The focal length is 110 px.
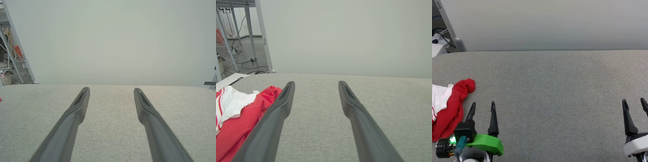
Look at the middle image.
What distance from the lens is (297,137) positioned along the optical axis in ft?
0.75

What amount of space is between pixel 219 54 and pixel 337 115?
7.447 feet

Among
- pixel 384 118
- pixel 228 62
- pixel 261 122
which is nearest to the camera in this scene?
pixel 261 122

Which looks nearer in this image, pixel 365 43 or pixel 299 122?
pixel 299 122

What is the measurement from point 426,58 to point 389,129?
0.62 meters

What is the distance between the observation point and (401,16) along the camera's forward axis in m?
0.53

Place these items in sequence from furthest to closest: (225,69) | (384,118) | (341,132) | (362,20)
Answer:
(225,69) → (362,20) → (384,118) → (341,132)

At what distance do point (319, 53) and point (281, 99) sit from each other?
596 mm

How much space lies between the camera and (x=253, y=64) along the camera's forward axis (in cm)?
135.1

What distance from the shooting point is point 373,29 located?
0.57 m

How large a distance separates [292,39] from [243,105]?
481 millimetres

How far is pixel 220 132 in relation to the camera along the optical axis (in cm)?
17.7

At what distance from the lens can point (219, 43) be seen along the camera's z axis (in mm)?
2092

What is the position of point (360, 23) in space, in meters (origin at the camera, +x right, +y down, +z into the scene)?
(0.181, -0.289, 0.553)

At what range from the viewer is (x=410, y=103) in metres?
0.34

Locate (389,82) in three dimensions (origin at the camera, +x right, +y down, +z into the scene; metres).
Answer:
(0.253, 0.003, 0.456)

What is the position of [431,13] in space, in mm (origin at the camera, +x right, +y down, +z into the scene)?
(501, -315, 521)

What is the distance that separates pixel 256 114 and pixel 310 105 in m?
0.14

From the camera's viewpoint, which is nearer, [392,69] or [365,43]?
[365,43]

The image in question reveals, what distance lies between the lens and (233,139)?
0.18m

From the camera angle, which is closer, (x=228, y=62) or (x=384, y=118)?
(x=384, y=118)

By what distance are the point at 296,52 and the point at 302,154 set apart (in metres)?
0.56

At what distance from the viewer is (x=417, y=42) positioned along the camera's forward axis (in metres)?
0.60
